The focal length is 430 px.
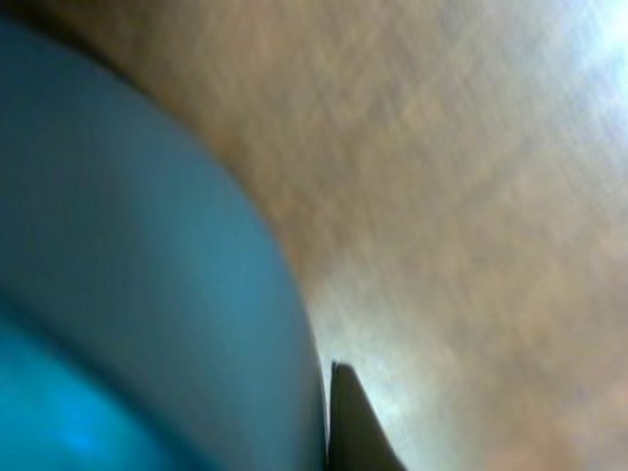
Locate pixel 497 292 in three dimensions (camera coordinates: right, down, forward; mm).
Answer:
(45, 14, 106)

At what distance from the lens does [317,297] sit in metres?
0.113

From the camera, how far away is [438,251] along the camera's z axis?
10.2cm

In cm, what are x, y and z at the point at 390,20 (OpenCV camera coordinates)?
(1.4, -3.9, 7.7)

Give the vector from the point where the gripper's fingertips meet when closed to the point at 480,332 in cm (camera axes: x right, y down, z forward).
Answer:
(4.6, -0.9, 1.8)

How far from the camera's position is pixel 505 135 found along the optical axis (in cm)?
8.5

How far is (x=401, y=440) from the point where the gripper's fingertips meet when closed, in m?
0.066

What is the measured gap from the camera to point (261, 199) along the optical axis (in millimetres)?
100

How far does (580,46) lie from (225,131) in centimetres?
6.9

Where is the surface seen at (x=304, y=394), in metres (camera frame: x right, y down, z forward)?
(-0.002, 0.028, 0.074)

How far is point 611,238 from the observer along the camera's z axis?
9.5 cm

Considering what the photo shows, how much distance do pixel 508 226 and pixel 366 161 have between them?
35 millimetres

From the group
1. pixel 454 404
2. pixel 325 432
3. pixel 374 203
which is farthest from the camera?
pixel 454 404

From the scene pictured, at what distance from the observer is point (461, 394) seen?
12.7cm

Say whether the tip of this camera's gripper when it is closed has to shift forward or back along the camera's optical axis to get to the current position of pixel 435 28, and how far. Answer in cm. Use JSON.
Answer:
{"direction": "back", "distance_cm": 1.8}

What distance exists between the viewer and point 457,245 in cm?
10.0

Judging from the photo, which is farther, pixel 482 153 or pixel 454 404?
pixel 454 404

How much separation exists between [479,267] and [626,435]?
0.257 ft

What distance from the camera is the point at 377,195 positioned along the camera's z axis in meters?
0.096

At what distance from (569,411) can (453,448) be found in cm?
3.8

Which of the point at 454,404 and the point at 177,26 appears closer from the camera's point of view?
the point at 177,26

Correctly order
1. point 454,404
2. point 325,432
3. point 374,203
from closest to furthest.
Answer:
point 325,432
point 374,203
point 454,404

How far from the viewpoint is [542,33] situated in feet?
0.247

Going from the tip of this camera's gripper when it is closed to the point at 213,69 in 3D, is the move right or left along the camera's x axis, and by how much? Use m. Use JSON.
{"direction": "left", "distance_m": 0.018}

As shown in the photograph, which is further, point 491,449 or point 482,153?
point 491,449

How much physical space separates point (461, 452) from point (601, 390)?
0.048 m
